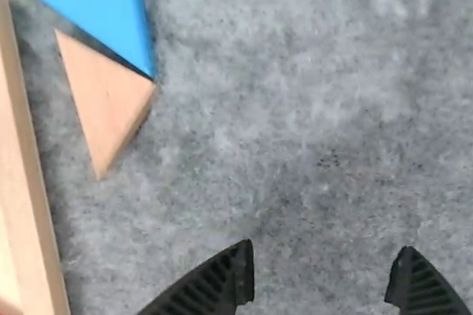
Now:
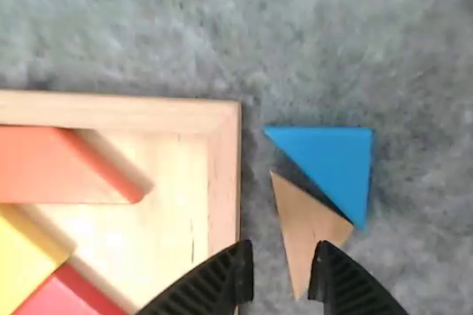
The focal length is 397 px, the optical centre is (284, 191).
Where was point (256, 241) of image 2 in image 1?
[52, 123]
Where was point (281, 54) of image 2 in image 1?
out of view
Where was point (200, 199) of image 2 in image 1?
out of view
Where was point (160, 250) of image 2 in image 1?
out of view
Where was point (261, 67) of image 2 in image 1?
out of view
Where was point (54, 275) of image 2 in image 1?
out of view
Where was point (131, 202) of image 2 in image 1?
out of view
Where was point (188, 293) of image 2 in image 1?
on the gripper
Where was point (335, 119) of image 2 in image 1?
out of view
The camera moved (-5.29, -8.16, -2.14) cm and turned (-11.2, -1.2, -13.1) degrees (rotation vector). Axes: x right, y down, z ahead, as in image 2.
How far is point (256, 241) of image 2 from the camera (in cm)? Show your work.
Match in image 1: (52, 123)
Lens distortion: small
With the camera's turn undone = (52, 123) rotated by (11.2, 1.2, 13.1) degrees = (79, -13)
Parallax in y = -13 - 241 = -254 px
Pixels from centre = -13 - 191 = -204 px
Depth = (focal length * move down - pixels from centre * move ahead) / parallax = (397 * (-8.16) - (-204) * (-2.14)) / (-254) = (-3239.52 - 436.56) / (-254) = -3676.08 / (-254) = 14.5 cm
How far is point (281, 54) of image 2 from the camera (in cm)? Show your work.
Match in image 1: out of view, so can't triangulate
Depth by eye ~ 12.8 cm
